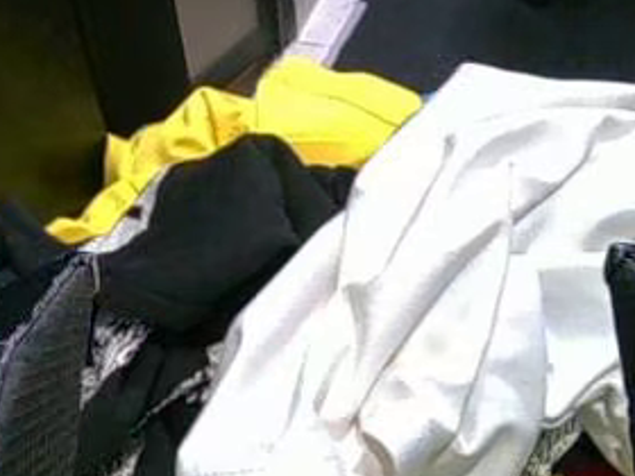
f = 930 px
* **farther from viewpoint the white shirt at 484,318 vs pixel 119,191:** pixel 119,191
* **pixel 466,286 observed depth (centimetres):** 27.3
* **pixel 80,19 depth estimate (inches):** 17.2
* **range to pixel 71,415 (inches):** 3.9
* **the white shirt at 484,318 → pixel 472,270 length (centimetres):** 1.4
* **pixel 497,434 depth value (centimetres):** 27.2
